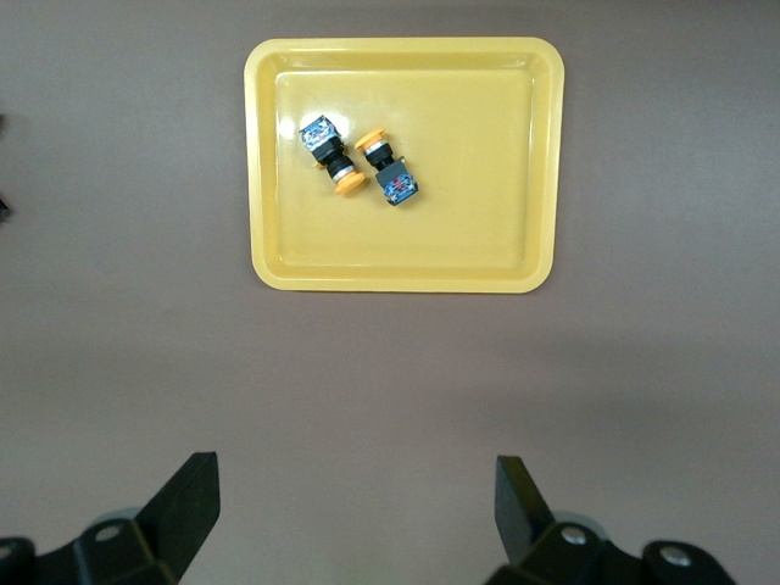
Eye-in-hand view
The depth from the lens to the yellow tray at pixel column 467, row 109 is 51.6 cm.
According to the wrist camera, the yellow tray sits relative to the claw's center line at 22.1 cm up.
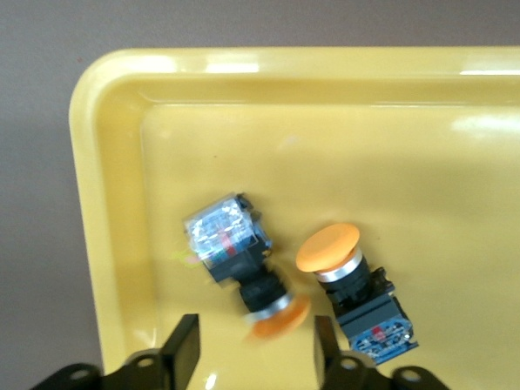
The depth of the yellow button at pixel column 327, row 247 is 18.1 cm.
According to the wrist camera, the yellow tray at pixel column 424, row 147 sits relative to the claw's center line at 9.1 cm up.
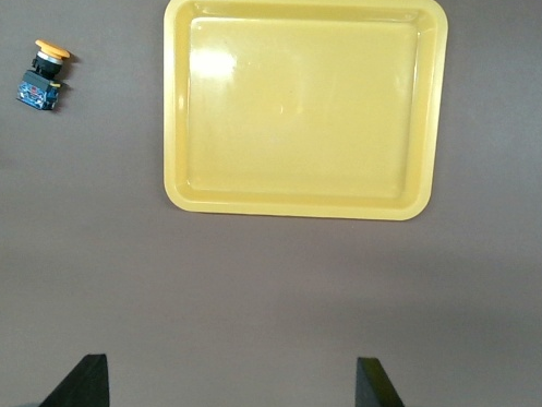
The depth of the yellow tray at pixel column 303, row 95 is 53.2 cm.
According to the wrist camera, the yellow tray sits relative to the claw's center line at 16.3 cm up.
